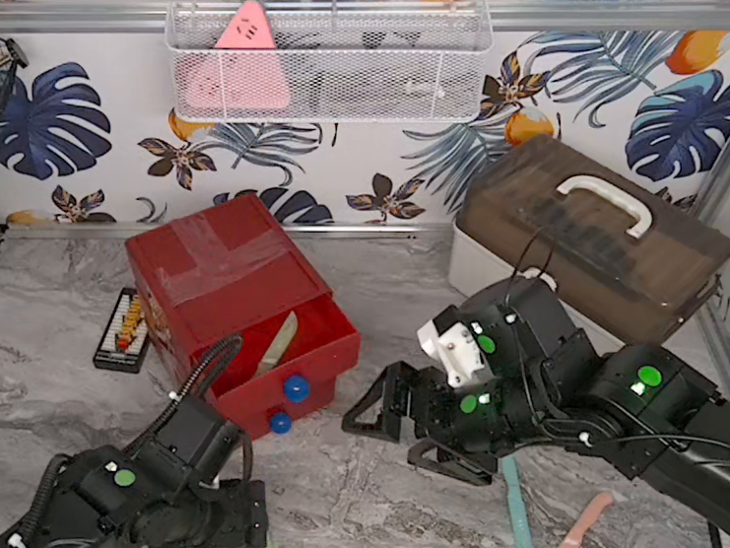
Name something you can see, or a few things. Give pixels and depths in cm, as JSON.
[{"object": "pink triangle item", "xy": [244, 72], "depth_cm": 89.0}]
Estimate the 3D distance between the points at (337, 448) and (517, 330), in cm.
49.7
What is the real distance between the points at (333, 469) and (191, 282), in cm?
31.0
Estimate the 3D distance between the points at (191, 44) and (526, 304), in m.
0.634
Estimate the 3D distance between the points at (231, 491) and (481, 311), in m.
0.324
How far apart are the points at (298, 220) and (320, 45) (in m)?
0.328
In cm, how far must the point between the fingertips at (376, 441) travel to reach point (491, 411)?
14.5
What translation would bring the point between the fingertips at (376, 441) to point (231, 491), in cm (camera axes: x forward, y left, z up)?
2.5, 14.1, -5.4
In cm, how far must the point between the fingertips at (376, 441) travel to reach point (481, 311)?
20.8
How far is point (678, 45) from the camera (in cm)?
101.2
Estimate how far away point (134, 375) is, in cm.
106.0
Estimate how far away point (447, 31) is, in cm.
95.0
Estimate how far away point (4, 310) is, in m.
1.139
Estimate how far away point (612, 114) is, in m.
1.100
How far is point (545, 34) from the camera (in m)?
1.000
